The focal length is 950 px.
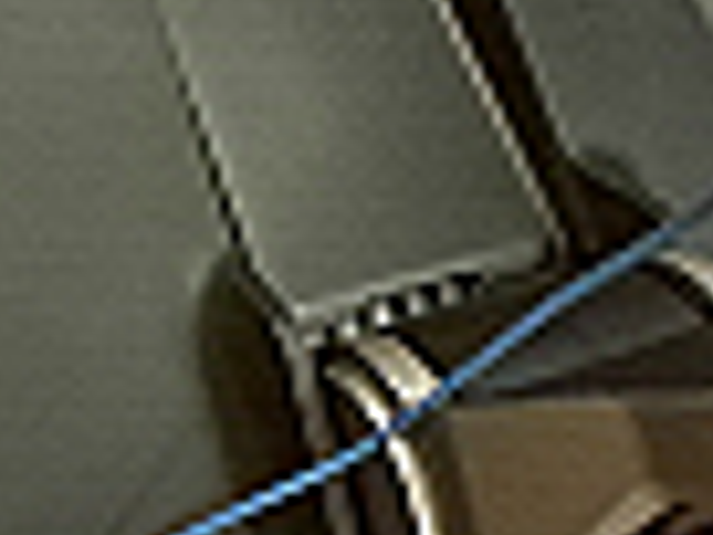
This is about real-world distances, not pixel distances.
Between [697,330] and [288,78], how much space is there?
240 mm

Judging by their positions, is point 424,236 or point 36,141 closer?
point 36,141

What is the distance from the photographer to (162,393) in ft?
1.314

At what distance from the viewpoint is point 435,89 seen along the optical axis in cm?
52.8

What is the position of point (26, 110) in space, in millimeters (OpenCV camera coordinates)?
(-149, -71, 409)

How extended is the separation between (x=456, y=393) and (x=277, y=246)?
15.1 centimetres

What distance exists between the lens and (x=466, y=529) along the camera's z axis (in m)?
0.342

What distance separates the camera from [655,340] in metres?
0.353

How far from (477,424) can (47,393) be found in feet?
0.581

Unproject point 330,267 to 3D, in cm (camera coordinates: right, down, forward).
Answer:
(-1.4, 0.0, 47.5)

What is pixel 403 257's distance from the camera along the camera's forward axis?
494 mm

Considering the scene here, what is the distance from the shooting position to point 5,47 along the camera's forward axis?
0.411 meters

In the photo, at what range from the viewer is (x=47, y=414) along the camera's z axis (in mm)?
385

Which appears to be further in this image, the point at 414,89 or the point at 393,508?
the point at 414,89

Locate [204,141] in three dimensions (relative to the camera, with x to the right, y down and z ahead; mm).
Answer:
(-72, -59, 439)

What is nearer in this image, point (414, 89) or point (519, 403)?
point (519, 403)

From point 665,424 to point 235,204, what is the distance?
0.793 feet

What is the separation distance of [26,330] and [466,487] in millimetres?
190

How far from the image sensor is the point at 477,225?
518mm

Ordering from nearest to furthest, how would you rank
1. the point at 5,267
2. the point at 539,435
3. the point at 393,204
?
the point at 539,435 < the point at 5,267 < the point at 393,204

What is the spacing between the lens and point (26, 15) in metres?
0.417

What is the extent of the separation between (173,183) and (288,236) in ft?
0.229

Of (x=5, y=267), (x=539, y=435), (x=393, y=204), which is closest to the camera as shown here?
(x=539, y=435)
